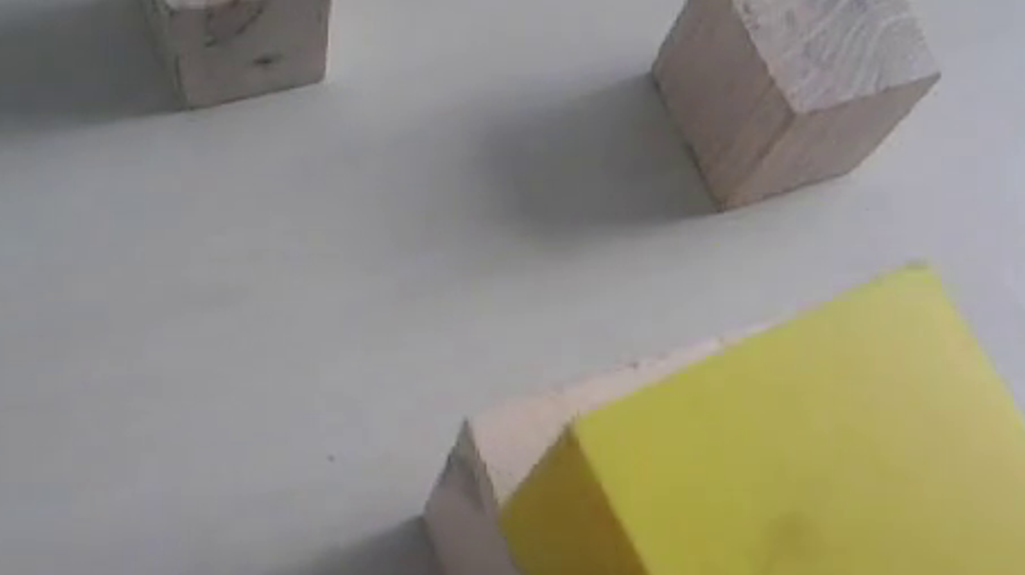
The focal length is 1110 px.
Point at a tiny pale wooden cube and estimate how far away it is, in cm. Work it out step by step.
Location: (793, 62)
Edges: (675, 121), (905, 0)
Span in the image = √((905 - 675)² + (121 - 0)²) = 260 px
Physical span ≈ 6.9 cm
Depth = focal length · physical span / span in the image = 1110 · 6.9 / 260 = 29.5 cm
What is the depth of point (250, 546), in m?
0.265
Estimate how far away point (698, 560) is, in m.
0.141
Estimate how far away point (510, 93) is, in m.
0.321
